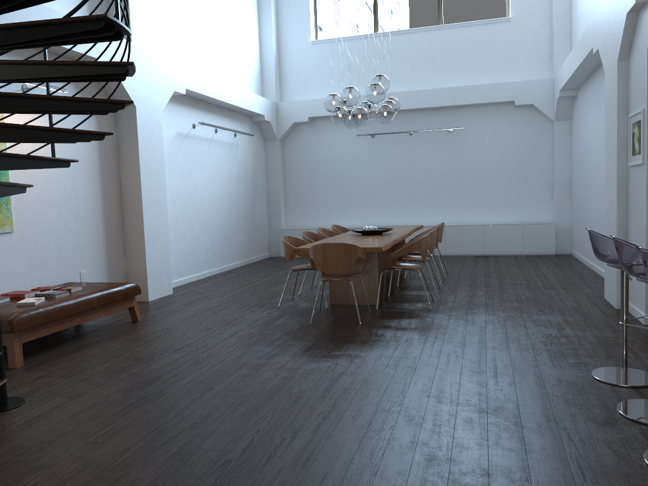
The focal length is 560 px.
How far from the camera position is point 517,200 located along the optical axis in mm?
11258

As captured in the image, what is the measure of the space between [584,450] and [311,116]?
10.0 metres

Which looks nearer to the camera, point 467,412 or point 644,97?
point 467,412

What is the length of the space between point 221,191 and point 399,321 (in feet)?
18.0

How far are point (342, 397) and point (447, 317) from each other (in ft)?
8.12

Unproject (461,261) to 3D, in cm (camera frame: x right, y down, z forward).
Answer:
(252, 34, 1031)

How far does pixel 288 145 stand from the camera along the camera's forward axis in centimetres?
1245

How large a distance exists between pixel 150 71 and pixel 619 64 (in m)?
5.67

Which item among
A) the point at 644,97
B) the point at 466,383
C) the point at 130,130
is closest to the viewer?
the point at 466,383

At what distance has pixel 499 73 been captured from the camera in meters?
11.1

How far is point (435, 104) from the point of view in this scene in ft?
36.8

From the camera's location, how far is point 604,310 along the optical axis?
5.84 metres

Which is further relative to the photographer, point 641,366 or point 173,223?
point 173,223

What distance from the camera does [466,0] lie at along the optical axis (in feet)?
37.7

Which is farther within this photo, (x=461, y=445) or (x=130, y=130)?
(x=130, y=130)

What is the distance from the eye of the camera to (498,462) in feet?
8.79

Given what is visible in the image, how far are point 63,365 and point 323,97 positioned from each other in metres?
8.86

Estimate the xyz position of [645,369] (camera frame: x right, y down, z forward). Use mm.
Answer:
(2248, 888, 3929)

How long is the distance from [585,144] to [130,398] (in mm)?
8270

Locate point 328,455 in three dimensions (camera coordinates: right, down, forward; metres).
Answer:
(0.02, 1.07, 2.82)

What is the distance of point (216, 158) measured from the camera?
395 inches

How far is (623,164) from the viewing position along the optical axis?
226 inches

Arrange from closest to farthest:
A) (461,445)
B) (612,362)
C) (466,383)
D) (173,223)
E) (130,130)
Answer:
(461,445)
(466,383)
(612,362)
(130,130)
(173,223)
